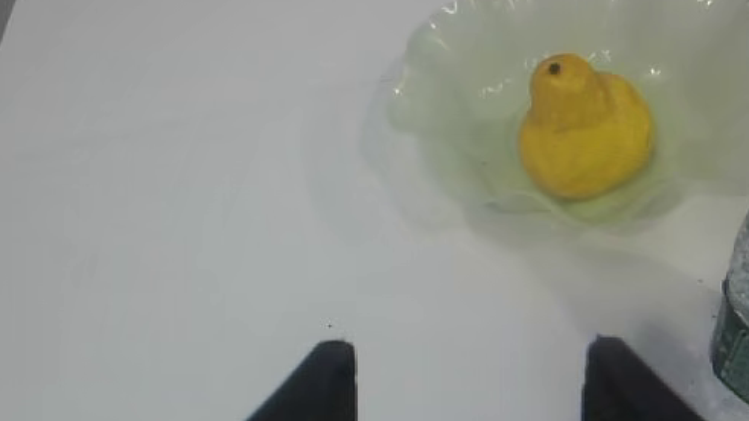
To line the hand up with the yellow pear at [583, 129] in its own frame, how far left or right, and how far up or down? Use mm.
63mm right, then 35mm down

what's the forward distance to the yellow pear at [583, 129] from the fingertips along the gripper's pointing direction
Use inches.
10.9in

